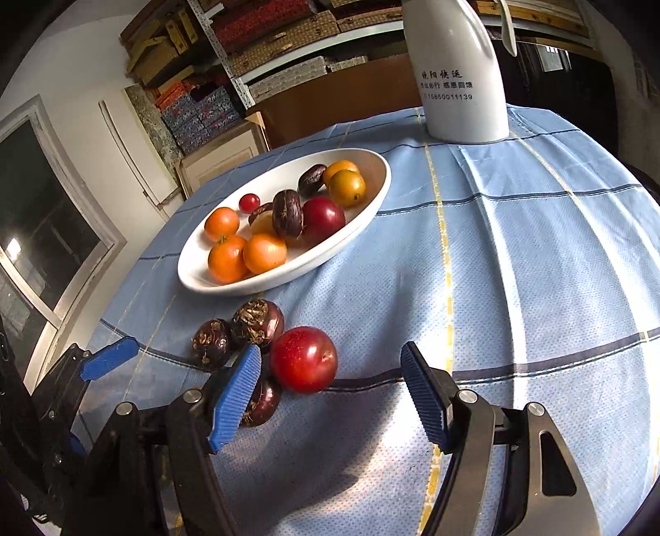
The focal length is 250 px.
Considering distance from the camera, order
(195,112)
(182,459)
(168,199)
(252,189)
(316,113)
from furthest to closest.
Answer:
1. (168,199)
2. (195,112)
3. (316,113)
4. (252,189)
5. (182,459)

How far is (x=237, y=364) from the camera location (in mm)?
94

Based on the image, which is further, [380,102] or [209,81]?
[209,81]

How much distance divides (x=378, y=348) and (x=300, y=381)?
52 mm

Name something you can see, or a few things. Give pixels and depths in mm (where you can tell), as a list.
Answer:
- plate (198,280)
- white jug (458,83): 224 mm

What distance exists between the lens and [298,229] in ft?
0.633

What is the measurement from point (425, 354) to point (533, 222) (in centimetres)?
14.9

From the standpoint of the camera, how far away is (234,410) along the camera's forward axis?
0.079 meters

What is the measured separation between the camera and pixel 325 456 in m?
0.113

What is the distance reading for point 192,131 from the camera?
1.175 meters

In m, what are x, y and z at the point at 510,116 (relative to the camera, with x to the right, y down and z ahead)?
(0.333, -0.307, 0.308)

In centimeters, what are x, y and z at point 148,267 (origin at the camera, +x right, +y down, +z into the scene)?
(-35.9, -2.6, 40.1)

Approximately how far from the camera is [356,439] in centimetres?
11.3

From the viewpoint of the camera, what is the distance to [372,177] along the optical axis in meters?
0.244

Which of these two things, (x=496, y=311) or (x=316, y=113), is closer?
(x=496, y=311)

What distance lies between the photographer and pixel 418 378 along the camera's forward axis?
9.1 cm

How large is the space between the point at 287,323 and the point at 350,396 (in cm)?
7.6

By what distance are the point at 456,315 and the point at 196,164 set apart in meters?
1.515
